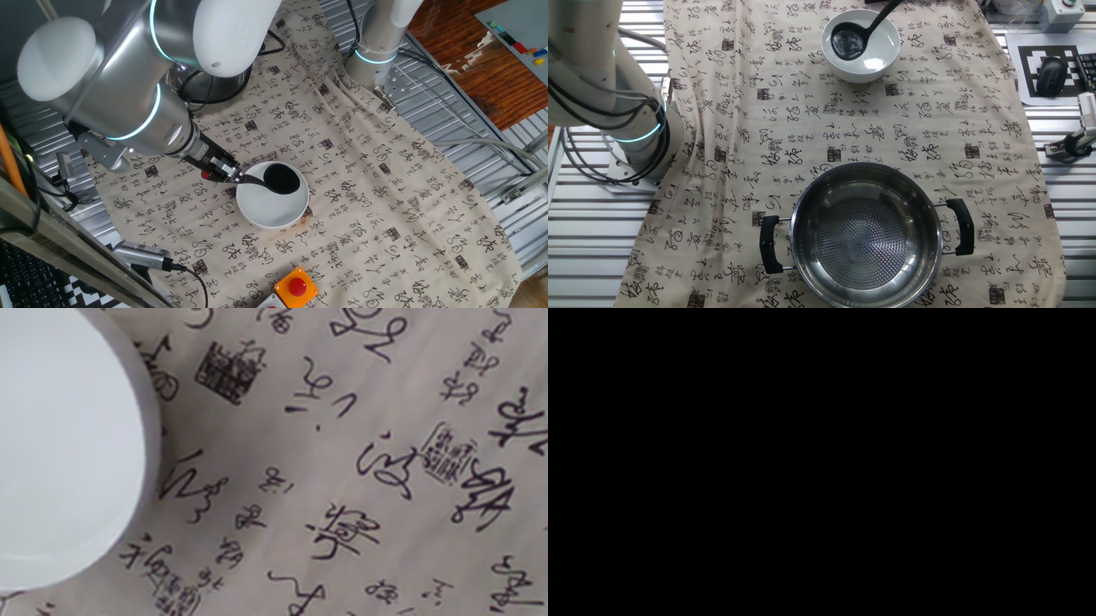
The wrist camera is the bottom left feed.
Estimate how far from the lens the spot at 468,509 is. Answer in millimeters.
541 millimeters
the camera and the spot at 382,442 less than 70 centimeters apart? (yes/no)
yes
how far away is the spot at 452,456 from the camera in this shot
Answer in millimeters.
536 millimeters
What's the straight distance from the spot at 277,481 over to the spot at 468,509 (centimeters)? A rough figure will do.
12 centimeters
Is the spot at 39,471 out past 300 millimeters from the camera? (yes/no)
yes
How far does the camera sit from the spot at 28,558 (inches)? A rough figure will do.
22 inches
